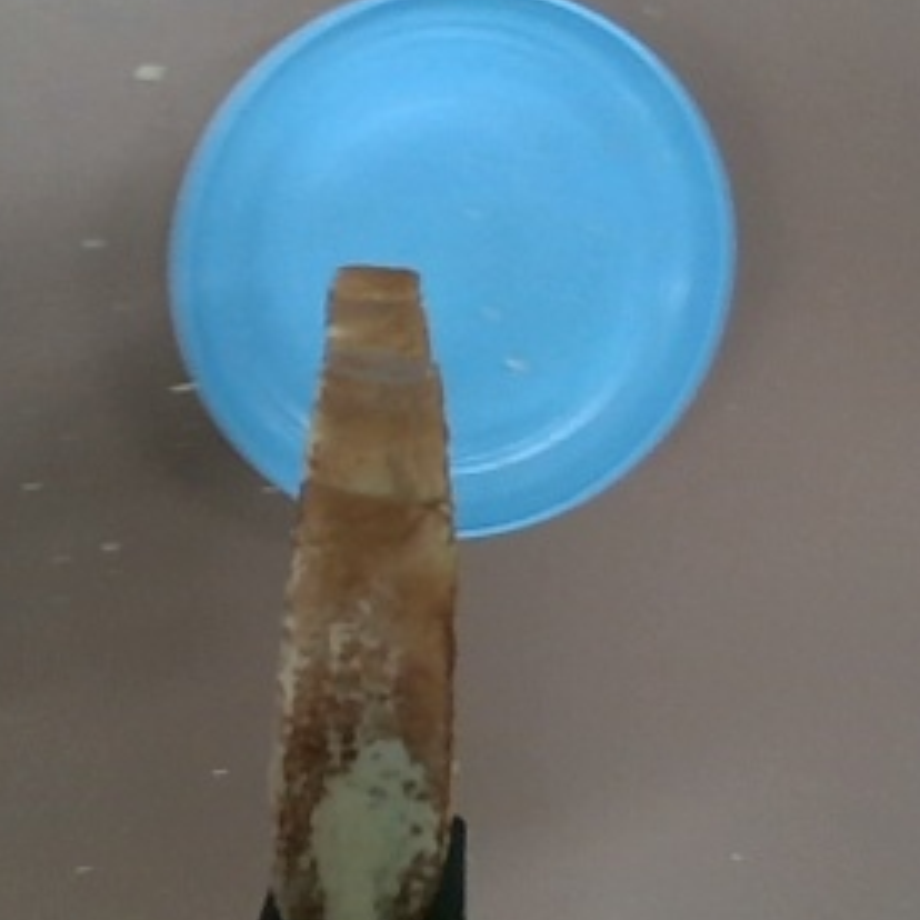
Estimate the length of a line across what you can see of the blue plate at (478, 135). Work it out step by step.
Real span: about 20.1 cm
Edges: (185, 185), (723, 316)
Apparent span = sqrt((723 - 185)^2 + (316 - 185)^2) = 554 px
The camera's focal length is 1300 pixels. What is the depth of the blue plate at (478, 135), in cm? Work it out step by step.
Distance = focal length * real span / apparent span = 1300 * 20.1 / 554 = 47.2 cm
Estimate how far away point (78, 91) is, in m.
0.43
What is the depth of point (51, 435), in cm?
46.2
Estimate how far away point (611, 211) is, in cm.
47.6
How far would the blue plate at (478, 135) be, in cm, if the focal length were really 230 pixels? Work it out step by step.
Distance = focal length * real span / apparent span = 230 * 20.1 / 554 = 8.3 cm
